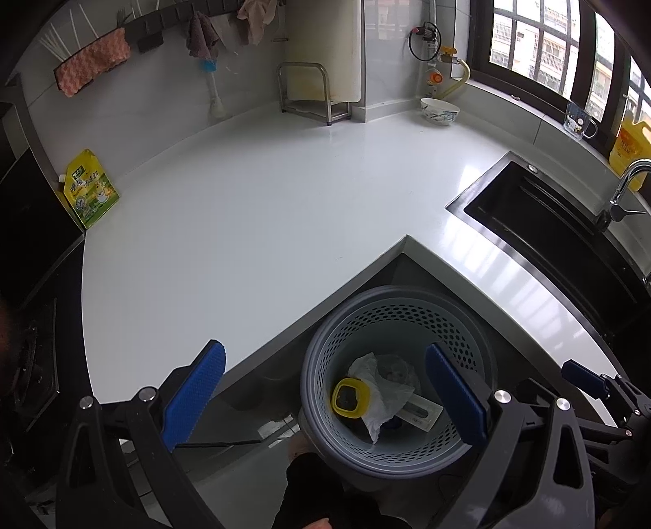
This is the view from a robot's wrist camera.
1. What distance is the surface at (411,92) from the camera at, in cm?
Around 60.1 cm
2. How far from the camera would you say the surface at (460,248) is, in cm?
Around 30.4 cm
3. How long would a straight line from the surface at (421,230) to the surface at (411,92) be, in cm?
Around 59.4 cm
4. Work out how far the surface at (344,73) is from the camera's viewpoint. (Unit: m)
Around 0.422 m
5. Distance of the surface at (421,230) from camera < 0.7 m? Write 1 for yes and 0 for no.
1
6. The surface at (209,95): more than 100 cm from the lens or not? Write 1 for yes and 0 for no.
0
